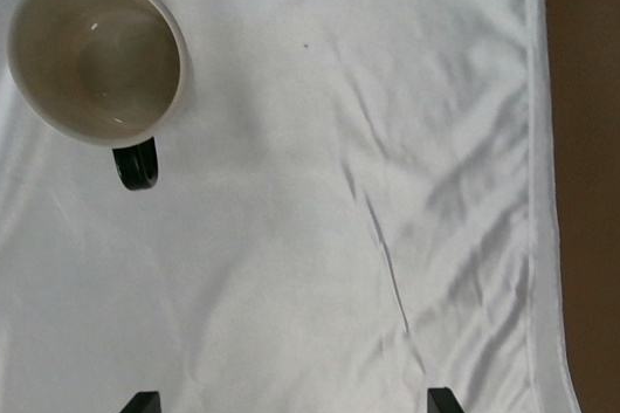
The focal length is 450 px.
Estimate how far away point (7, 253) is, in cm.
34.4
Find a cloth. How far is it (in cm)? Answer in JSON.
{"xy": [337, 252], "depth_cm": 39.6}
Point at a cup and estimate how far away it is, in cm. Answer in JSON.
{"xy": [97, 53], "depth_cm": 31.5}
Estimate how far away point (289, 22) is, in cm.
33.8
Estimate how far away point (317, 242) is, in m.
0.390
